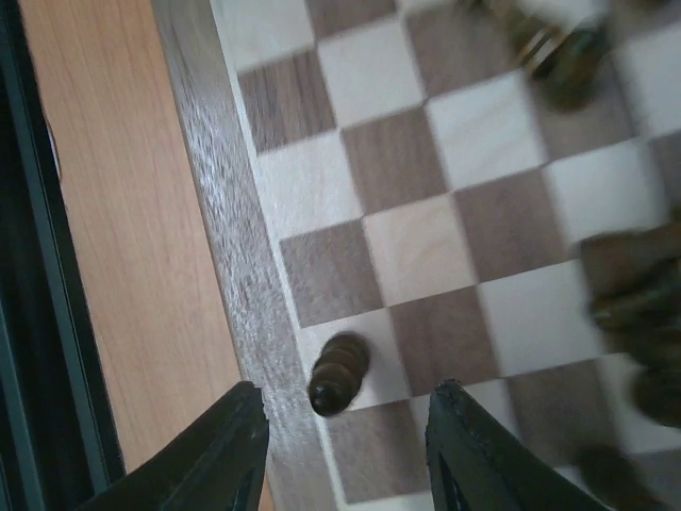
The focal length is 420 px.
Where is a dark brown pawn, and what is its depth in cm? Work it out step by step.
Pixel: (649, 306)
Opposite edges: (635, 288), (655, 326)
Span in the image = sqrt((655 - 635)^2 + (326 - 288)^2) = 43 px
Physical span ≈ 1.1 cm
Depth = focal length * physical span / span in the image = 420 * 1.1 / 43 = 10.7 cm
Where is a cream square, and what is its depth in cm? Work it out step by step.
Pixel: (417, 242)
Opposite edges: (406, 204), (431, 295)
Span in the image = sqrt((431 - 406)^2 + (295 - 204)^2) = 94 px
Physical span ≈ 3.0 cm
Depth = focal length * physical span / span in the image = 420 * 3.0 / 94 = 13.4 cm
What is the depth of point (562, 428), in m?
0.13
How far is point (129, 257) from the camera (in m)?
0.18
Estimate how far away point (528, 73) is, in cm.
12.8
